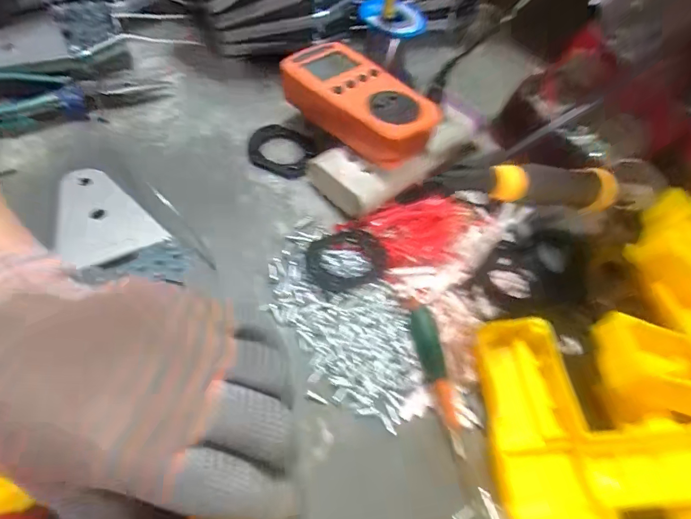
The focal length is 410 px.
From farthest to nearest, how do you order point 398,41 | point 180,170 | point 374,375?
point 398,41 > point 180,170 > point 374,375

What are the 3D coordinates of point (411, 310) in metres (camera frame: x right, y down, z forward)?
(0.045, 0.035, 0.275)

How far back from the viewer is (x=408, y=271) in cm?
28.3

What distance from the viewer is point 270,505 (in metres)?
0.155

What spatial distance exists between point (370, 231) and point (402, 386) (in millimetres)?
114

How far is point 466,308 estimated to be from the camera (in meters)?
0.278

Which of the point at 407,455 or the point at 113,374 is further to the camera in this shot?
the point at 407,455

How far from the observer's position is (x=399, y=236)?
30.9 cm

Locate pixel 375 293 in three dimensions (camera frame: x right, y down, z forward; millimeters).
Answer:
(20, 23, 274)

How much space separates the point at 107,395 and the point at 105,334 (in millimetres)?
25

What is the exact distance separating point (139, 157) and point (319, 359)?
0.214m

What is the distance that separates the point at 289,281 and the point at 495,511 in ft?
0.609

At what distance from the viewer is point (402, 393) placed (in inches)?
10.12

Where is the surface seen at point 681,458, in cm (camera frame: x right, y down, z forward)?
(18.1, 10.7, 22.0)

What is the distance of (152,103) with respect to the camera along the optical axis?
13.96 inches

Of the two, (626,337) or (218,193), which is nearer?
(626,337)

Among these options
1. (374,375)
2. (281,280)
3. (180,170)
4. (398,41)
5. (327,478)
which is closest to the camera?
(327,478)

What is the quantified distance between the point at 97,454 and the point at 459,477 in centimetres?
19.3

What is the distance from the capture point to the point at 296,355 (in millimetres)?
261

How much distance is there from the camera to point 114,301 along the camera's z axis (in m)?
0.161

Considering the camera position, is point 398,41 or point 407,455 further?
point 398,41

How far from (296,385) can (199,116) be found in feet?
0.806

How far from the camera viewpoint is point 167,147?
33.0cm
